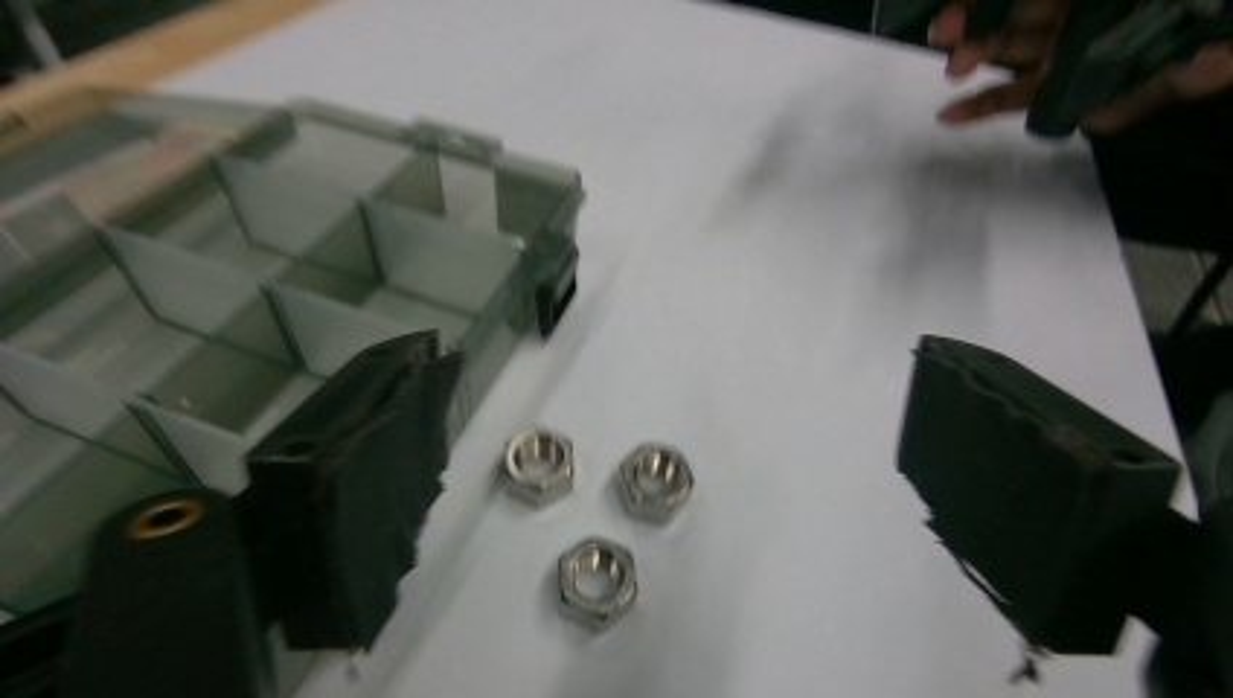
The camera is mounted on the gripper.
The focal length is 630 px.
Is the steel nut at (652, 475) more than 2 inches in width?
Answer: no
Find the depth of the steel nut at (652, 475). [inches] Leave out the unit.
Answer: 7.8
